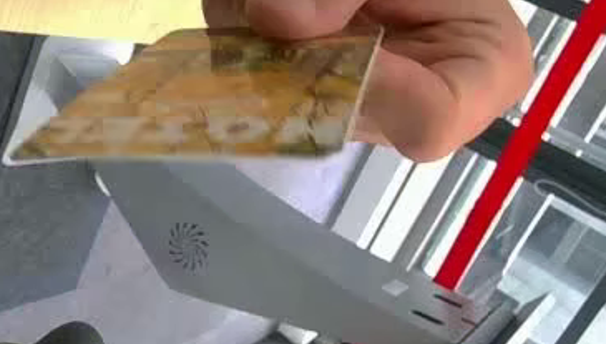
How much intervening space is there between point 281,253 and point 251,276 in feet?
0.241

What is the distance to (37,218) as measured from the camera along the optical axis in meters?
1.735

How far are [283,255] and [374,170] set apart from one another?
255.4cm

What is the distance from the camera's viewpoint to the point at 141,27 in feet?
1.698

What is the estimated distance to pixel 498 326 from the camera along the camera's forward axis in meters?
1.203

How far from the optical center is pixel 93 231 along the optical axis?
6.507 feet

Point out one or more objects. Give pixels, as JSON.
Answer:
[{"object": "orange-patterned ID card", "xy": [205, 93]}]

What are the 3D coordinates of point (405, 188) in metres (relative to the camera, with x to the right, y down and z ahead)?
(0.517, 0.083, 3.929)

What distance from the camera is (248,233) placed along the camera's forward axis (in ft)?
4.176

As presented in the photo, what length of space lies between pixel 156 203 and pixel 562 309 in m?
2.941

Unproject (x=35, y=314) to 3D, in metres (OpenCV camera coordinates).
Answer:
(-0.771, 0.415, 1.979)

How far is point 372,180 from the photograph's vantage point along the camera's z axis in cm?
377.0

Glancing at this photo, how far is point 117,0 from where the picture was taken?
0.479 meters

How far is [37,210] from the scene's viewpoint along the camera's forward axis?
5.618ft
